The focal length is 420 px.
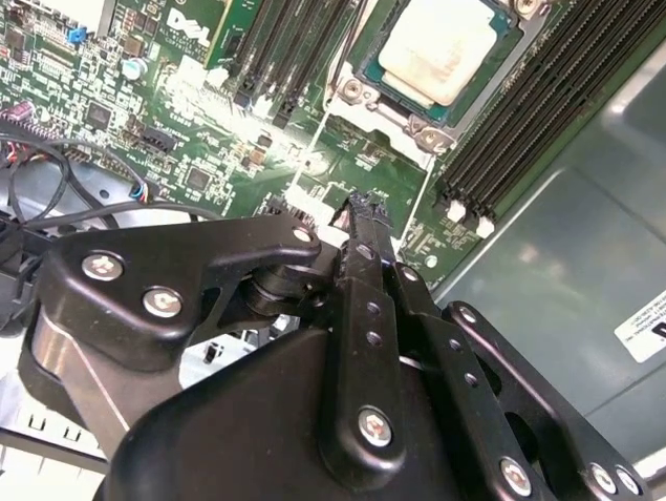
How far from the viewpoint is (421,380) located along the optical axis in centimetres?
8.8

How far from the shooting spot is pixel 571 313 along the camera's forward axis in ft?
0.573

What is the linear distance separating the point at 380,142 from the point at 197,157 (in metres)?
0.099

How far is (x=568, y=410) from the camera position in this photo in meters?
0.097

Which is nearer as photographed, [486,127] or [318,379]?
[318,379]

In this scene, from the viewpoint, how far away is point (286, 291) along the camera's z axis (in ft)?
0.363

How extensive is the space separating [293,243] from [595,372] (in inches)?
4.91

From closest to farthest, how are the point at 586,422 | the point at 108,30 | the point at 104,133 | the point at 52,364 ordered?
the point at 52,364 < the point at 586,422 < the point at 108,30 < the point at 104,133

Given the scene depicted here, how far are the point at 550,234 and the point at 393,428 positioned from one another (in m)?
0.177

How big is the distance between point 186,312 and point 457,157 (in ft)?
0.618

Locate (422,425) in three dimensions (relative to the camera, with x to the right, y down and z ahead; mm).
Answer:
(16, 32, 76)

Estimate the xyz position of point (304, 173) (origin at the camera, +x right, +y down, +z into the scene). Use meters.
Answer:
(-0.016, -0.043, 0.231)

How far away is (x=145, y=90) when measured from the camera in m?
0.207

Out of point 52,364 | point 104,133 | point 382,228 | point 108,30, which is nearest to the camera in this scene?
point 52,364

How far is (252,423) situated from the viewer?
0.060 metres

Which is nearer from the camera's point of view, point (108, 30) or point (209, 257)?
point (209, 257)

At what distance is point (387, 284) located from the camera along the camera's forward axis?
126mm

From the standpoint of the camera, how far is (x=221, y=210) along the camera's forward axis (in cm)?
24.5

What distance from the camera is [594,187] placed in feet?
0.637

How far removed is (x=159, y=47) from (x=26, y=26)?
6.1 centimetres

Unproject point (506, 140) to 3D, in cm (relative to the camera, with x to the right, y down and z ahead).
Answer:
(9.0, -5.7, 21.6)

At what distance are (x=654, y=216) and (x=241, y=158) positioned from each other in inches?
7.52

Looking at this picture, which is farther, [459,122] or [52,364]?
[459,122]
